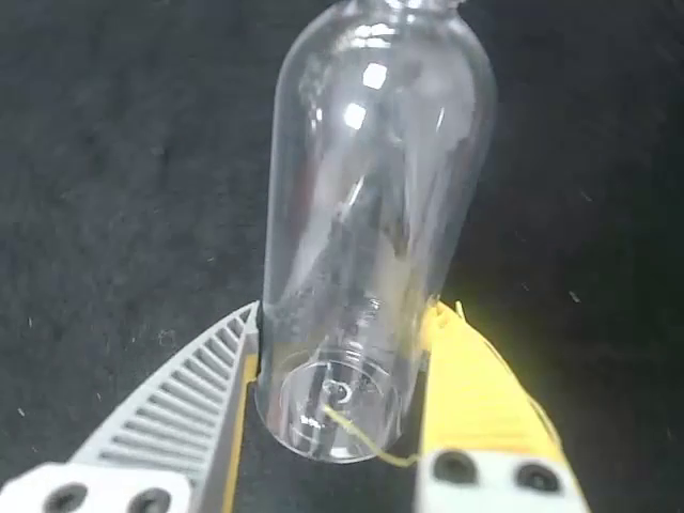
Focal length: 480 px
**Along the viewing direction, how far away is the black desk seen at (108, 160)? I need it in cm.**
about 18.1 centimeters

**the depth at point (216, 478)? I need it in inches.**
about 3.2 inches

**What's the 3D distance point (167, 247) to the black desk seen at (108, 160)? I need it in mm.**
about 39 millimeters

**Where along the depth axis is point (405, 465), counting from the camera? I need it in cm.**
about 17.7 centimeters

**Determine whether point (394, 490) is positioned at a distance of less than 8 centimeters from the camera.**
no

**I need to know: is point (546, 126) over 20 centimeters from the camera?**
no

